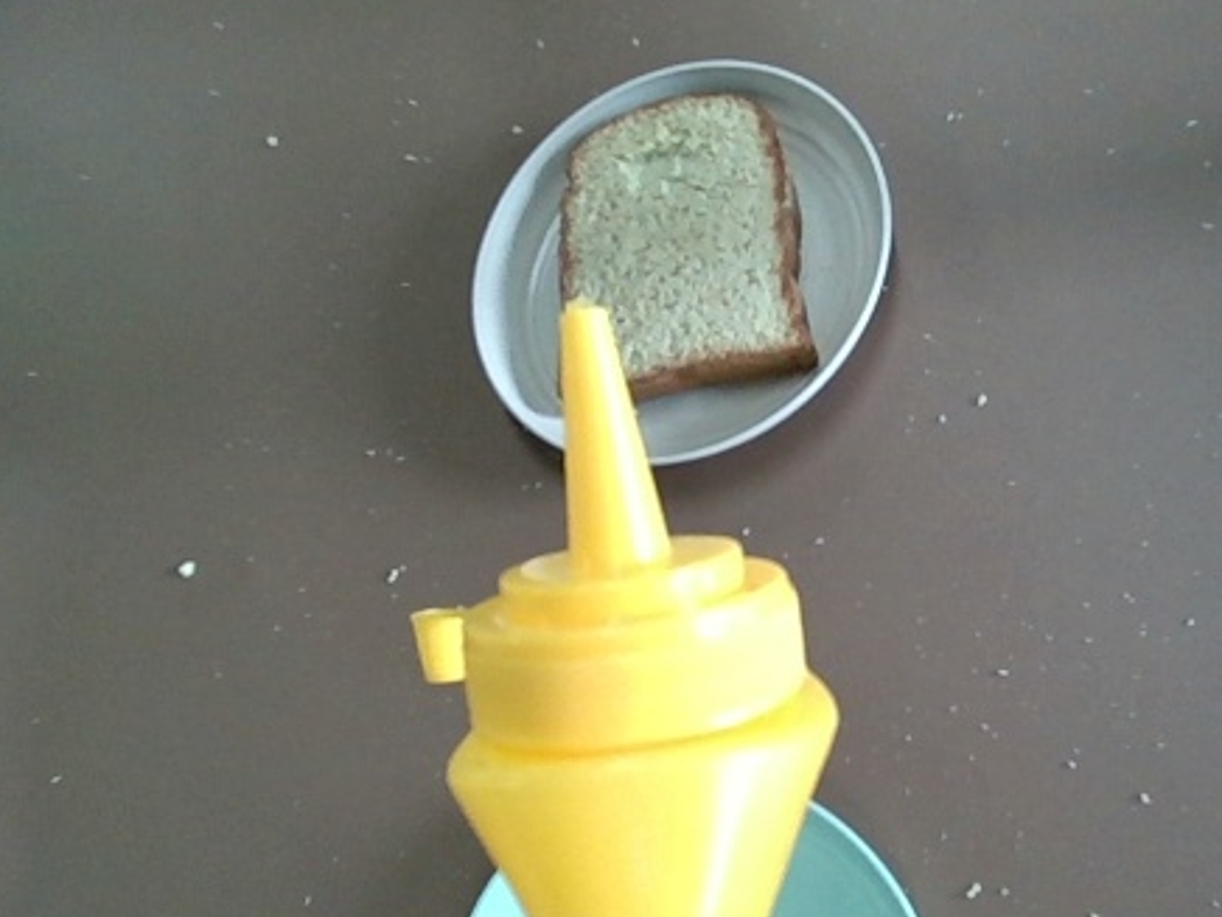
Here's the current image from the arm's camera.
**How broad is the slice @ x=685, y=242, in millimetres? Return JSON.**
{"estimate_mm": 111}

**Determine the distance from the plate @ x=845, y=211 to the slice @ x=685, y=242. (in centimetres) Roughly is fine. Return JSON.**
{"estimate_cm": 7}

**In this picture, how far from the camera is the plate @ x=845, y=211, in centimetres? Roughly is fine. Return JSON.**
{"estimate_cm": 47}

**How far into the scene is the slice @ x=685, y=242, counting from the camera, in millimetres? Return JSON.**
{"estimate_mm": 479}

